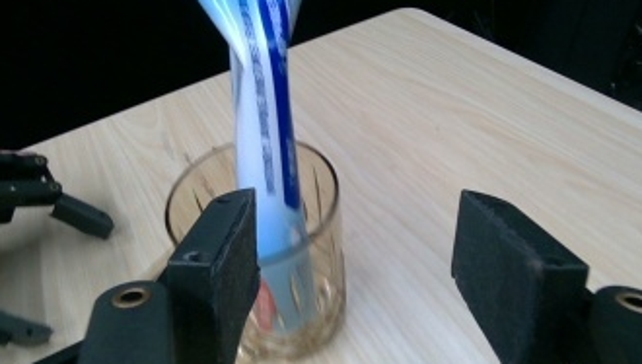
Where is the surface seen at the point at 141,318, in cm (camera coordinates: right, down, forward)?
(-2.6, 2.0, 6.0)

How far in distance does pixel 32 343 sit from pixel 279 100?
8.46 inches

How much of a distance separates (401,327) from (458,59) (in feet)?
0.996

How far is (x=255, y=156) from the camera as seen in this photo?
0.170m

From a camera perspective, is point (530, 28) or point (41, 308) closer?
point (41, 308)

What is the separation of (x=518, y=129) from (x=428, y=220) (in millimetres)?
128

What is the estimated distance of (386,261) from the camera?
0.274m

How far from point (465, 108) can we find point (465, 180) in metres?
0.092

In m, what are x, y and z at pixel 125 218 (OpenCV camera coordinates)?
(-0.152, 0.029, 0.325)

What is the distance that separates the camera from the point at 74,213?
11.34 inches

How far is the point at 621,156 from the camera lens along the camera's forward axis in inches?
12.55

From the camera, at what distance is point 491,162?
1.076 feet

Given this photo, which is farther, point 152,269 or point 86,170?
point 86,170

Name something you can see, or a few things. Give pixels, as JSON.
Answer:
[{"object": "glass", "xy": [316, 209]}]

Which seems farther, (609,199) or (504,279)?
(609,199)

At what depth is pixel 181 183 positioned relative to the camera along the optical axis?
0.645 feet

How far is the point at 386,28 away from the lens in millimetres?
504

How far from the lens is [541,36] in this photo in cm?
124.1
